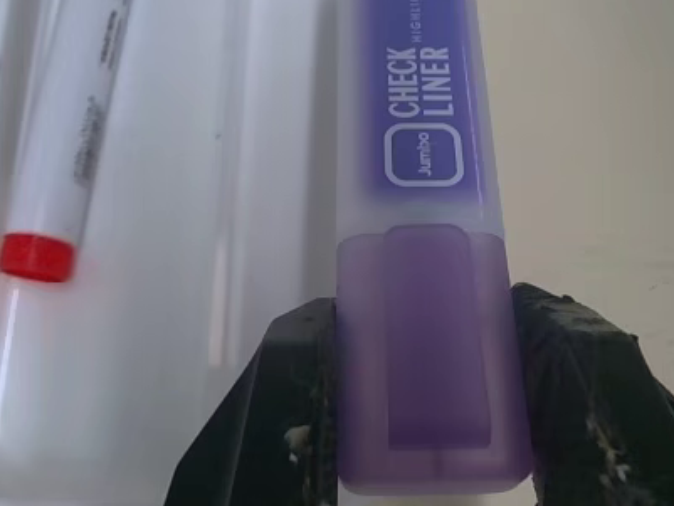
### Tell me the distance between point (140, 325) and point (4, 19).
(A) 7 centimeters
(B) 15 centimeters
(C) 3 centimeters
A

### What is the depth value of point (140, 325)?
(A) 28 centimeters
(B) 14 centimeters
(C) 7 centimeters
B

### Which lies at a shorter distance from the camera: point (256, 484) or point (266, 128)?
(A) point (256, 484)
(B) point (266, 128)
A

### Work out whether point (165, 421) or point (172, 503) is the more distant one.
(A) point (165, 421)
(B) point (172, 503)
A

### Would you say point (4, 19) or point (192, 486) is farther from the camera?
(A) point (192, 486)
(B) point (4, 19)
B

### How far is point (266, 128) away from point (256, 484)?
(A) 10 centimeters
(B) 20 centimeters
A

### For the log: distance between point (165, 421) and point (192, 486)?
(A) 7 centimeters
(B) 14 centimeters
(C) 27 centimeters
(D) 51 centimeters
A

